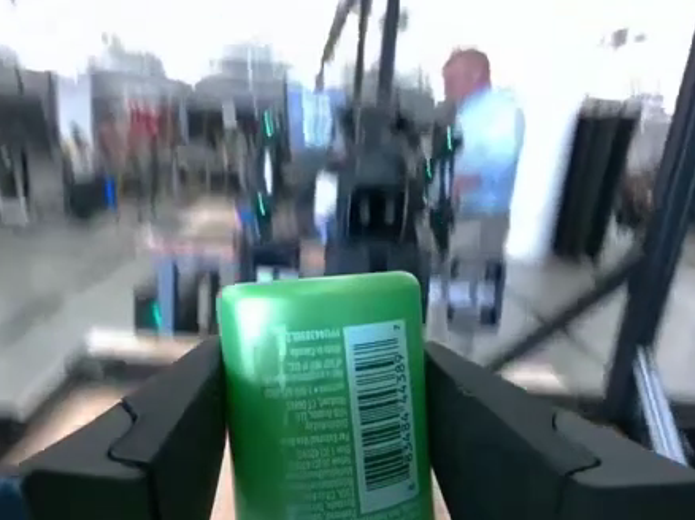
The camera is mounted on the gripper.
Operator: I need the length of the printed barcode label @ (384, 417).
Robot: 32 millimeters
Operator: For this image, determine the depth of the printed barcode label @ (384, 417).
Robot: 88 millimeters
